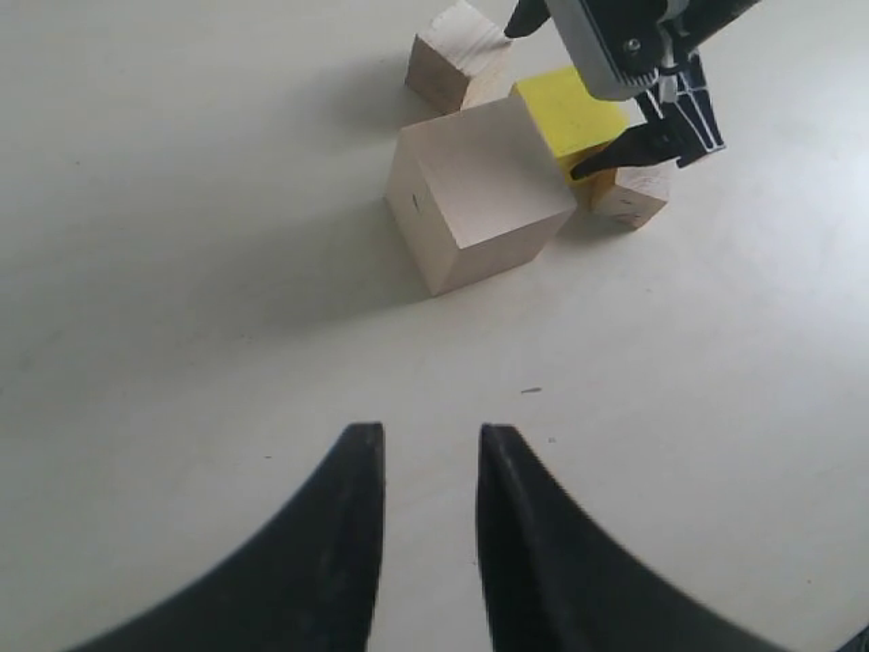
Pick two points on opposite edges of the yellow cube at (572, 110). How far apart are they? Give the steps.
Actual span ≈ 6.0 cm
Edge pixels: (547, 73), (597, 148)
Span in pixels = sqrt((597 - 547)^2 + (148 - 73)^2) = 90 px
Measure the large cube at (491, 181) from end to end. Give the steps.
Actual span ≈ 10.6 cm
Edge pixels: (399, 227), (548, 154)
Span in pixels = sqrt((548 - 399)^2 + (227 - 154)^2) = 166 px
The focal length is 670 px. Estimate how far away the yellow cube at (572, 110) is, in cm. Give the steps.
Distance = focal length * actual span / span in pixels = 670 * 6.0 / 90 = 44.7 cm
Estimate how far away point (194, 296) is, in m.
0.405
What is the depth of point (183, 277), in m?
0.408
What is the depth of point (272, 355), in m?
0.401
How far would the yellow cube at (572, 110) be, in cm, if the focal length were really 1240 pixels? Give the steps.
Distance = focal length * actual span / span in pixels = 1240 * 6.0 / 90 = 82.7 cm
